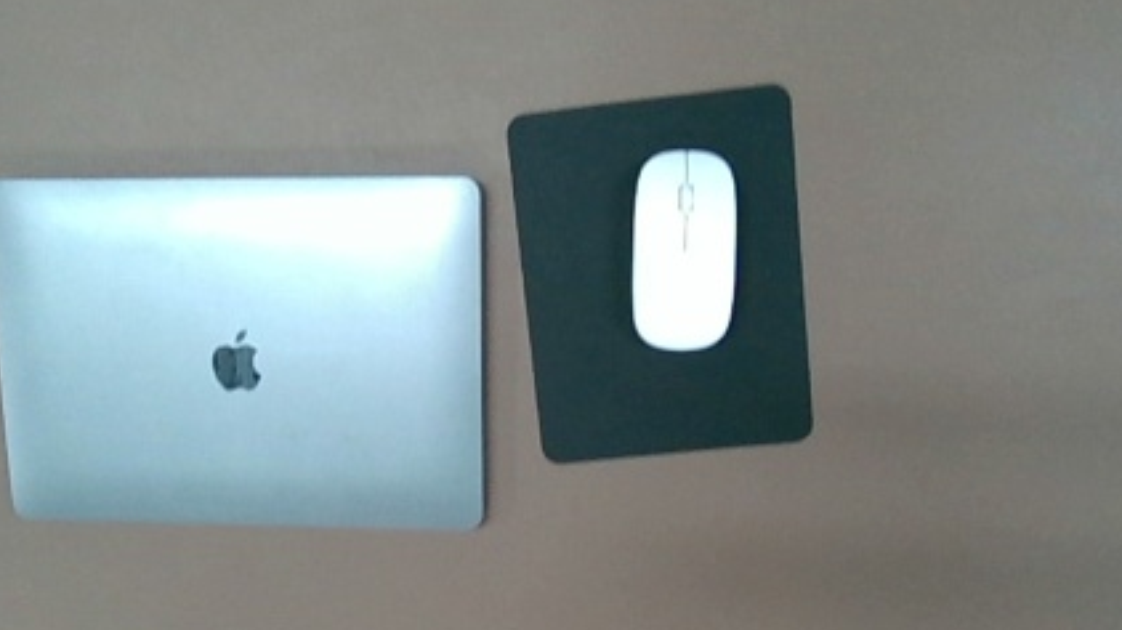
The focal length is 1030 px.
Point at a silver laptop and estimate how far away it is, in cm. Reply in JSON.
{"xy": [229, 349], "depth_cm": 63.0}
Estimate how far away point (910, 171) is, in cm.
59.5
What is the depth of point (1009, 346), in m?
0.609
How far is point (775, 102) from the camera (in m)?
0.591
